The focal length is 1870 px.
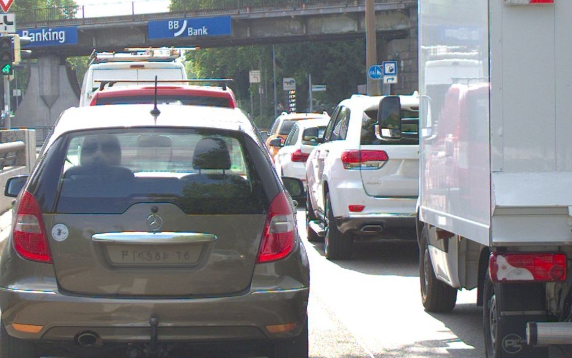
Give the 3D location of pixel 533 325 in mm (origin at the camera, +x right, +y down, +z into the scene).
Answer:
(1322, 778, 10089)

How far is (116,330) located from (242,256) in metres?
0.79

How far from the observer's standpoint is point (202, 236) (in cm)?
1019

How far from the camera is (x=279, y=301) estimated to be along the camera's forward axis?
10226mm

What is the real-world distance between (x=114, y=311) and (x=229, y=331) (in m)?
0.64

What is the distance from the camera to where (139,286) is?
33.4 ft

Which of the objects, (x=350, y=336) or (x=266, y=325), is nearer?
(x=266, y=325)

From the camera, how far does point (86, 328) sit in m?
10.1

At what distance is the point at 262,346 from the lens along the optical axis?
34.5ft

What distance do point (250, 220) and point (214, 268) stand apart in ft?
1.16

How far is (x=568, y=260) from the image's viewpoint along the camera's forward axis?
9940mm

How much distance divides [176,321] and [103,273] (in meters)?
0.48

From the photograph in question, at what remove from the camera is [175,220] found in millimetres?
10194

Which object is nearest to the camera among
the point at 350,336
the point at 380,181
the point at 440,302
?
the point at 350,336

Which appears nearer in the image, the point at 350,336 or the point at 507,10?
the point at 507,10

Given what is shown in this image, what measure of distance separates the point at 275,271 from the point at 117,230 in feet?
2.93

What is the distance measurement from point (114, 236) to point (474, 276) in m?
4.03

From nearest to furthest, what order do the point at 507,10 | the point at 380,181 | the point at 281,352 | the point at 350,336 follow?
the point at 507,10 < the point at 281,352 < the point at 350,336 < the point at 380,181

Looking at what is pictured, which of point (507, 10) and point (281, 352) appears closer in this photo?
point (507, 10)

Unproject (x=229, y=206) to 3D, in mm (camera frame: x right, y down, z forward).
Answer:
(-305, 150, 10227)

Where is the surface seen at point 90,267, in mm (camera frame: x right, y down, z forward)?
(-1067, 478, 10206)

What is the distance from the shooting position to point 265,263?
10236 millimetres

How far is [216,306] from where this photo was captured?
33.4 ft
